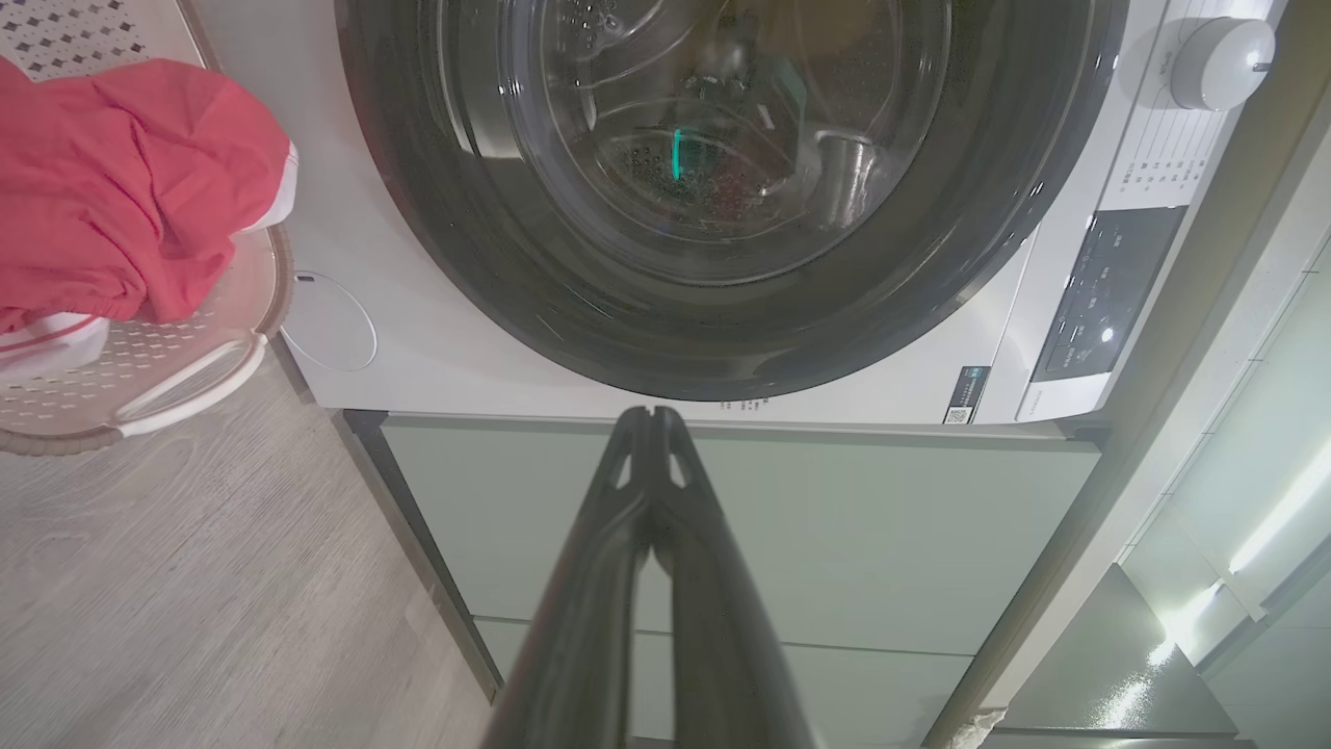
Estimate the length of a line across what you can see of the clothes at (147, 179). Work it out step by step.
Real size ≈ 17.9 cm
Opposite edges: (147, 61), (147, 321)
Size in pixels = 321 - 61 = 260 px
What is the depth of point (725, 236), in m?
0.44
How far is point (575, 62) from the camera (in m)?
0.40
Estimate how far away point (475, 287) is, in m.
0.43
